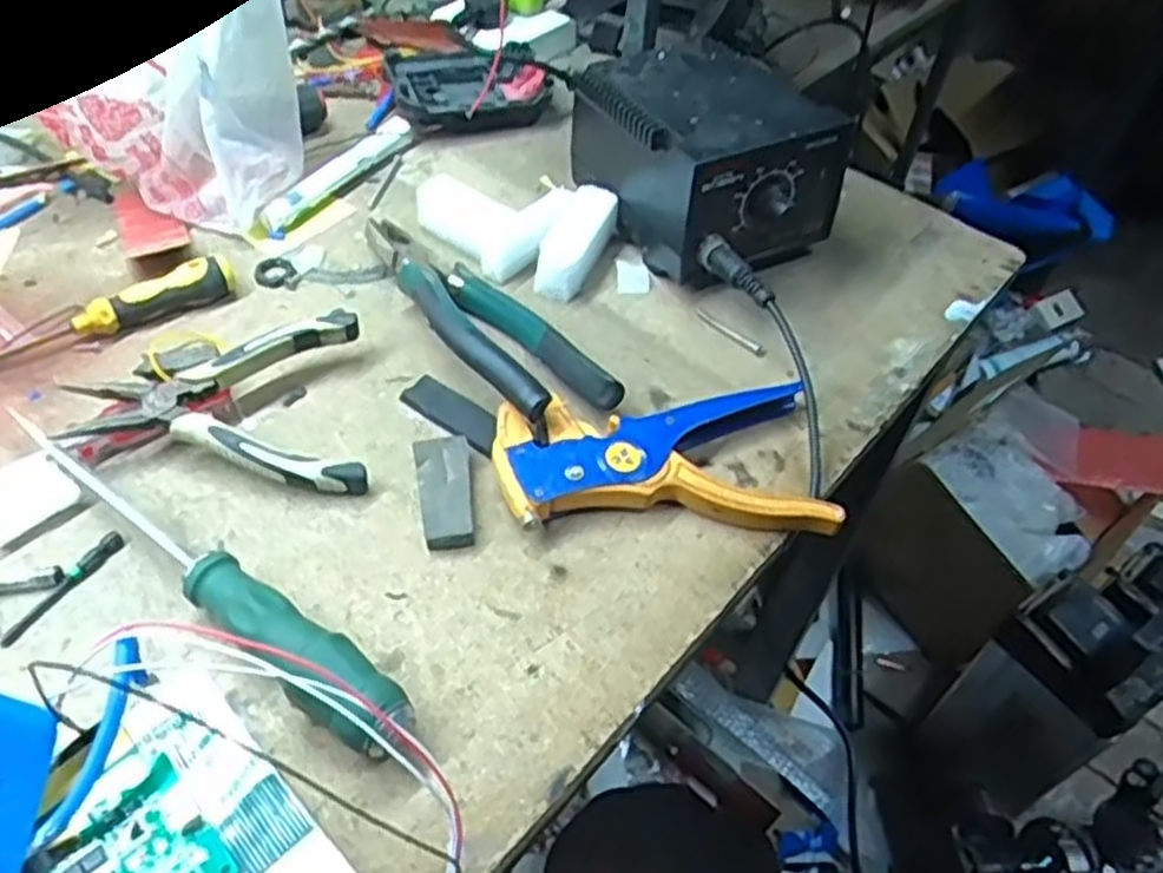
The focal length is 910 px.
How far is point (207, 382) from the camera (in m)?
0.445
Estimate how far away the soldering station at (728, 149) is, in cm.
57.4
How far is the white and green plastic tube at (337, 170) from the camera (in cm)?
59.5
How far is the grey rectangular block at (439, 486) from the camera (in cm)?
44.6
